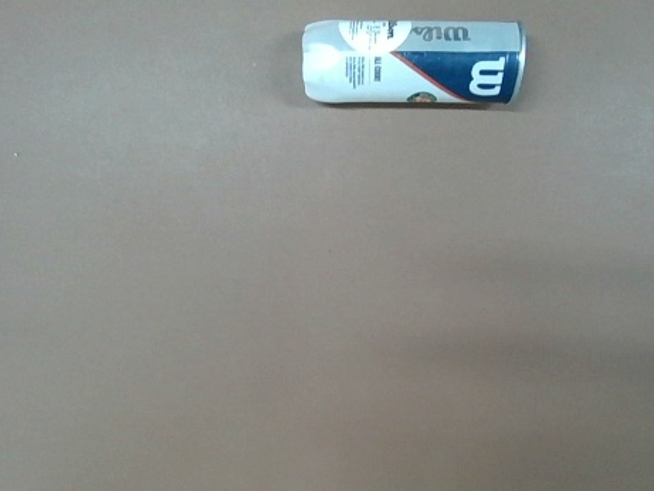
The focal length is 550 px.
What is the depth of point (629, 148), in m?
0.601
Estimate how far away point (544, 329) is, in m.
0.655
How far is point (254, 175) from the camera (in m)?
0.613
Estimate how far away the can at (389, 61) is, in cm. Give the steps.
Real size ≈ 21.0 cm
Opposite edges: (302, 61), (524, 61)
Size in pixels = 524 − 302 = 222 px
Distance = focal length × real size / size in pixels = 550 × 21.0 / 222 = 52.0 cm
